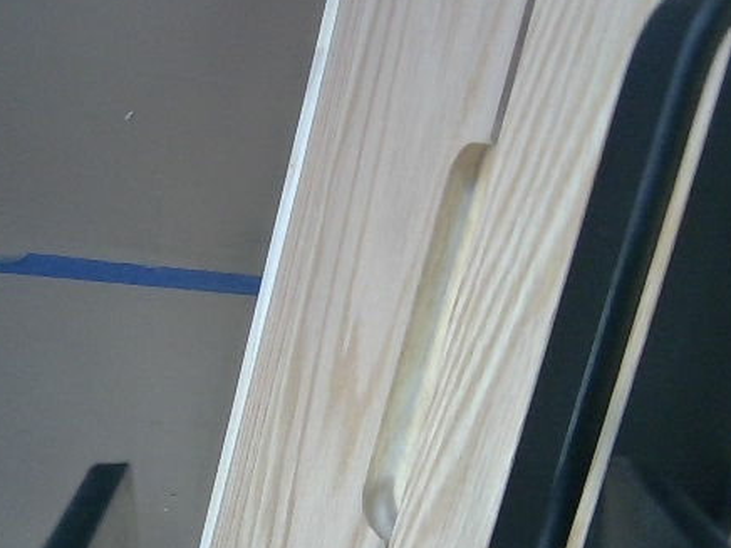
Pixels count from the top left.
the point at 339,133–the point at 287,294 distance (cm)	7.2
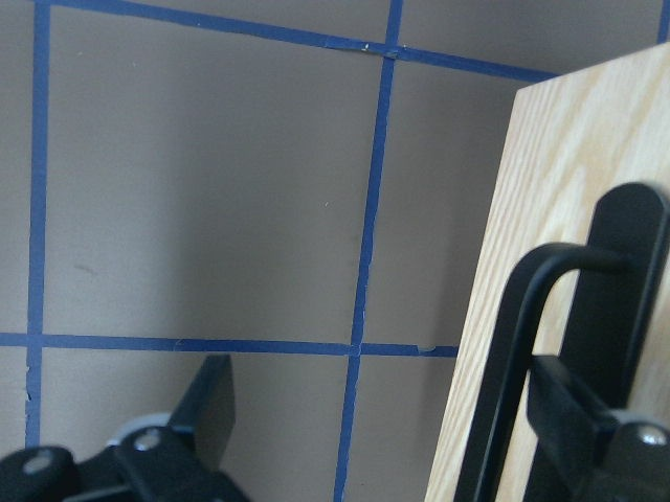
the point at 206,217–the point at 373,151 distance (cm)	13.4
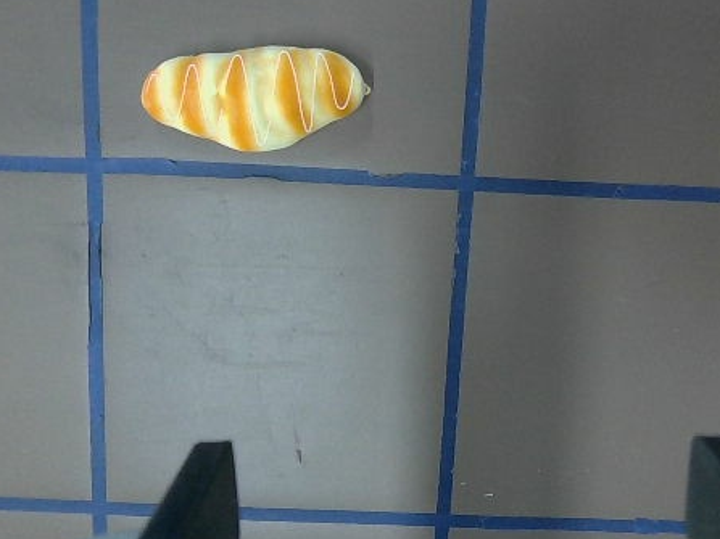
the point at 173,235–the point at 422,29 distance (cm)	20.5
